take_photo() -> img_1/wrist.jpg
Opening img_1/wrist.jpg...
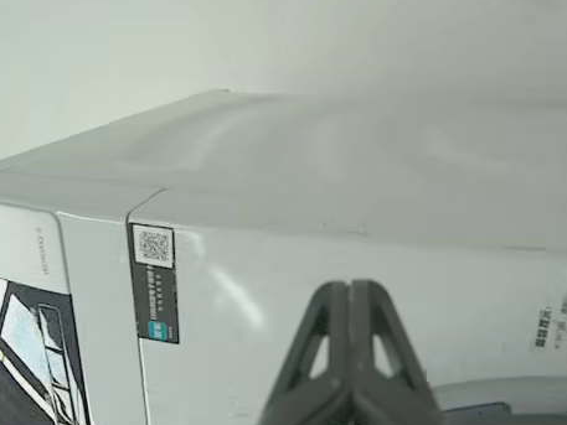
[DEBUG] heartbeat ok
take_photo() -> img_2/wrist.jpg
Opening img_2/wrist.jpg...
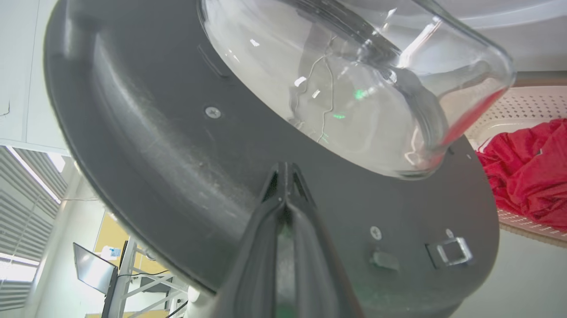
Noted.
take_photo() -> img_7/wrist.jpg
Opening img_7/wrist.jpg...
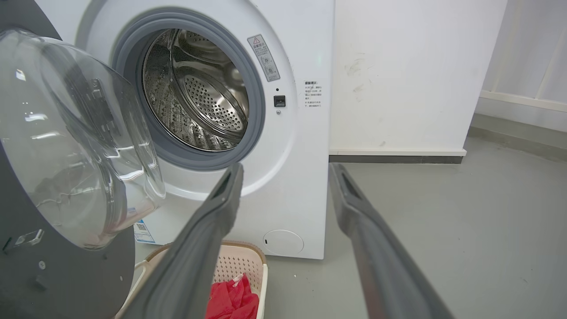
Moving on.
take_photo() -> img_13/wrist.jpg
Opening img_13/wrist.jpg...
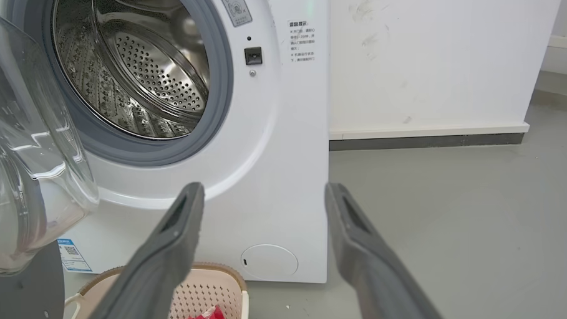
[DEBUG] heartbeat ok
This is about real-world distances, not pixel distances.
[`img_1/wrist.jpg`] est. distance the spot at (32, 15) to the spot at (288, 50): 15.7 inches
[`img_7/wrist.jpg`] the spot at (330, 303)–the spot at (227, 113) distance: 28.0 inches
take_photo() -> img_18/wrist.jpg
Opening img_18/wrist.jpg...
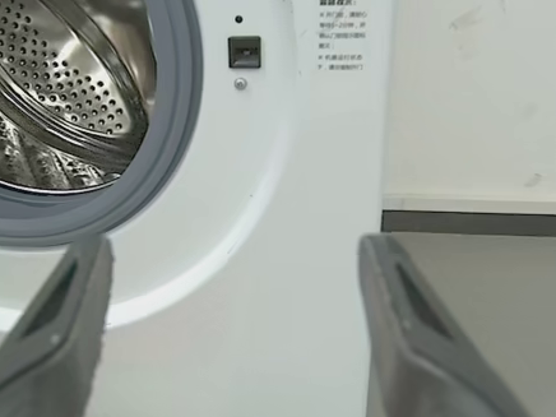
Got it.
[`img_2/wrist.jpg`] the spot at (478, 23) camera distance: 12.9 inches
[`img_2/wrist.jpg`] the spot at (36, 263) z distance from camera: 106.7 inches
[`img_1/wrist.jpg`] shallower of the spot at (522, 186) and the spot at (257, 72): the spot at (522, 186)
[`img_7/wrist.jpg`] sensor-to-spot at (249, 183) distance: 21.2 inches
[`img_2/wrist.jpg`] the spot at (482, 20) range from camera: 12.6 inches
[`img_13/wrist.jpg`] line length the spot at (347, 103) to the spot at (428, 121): 10.7 inches
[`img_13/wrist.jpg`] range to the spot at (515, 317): 22.8 inches
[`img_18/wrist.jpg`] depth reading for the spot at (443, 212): 43.9 inches
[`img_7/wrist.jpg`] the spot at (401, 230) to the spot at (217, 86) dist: 32.5 inches
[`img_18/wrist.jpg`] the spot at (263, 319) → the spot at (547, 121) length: 28.0 inches
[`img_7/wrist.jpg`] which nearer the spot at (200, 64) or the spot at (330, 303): the spot at (330, 303)
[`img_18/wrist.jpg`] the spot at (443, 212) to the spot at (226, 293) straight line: 27.0 inches
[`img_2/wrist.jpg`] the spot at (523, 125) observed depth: 16.7 inches
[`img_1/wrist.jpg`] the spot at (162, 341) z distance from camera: 13.1 inches
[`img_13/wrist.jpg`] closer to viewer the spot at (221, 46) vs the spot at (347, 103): the spot at (221, 46)
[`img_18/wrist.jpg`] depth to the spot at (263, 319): 20.5 inches
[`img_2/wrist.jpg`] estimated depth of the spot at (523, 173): 14.1 inches
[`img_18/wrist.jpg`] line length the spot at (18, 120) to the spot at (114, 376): 16.8 inches
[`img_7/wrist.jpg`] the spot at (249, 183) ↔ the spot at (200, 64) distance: 19.9 inches
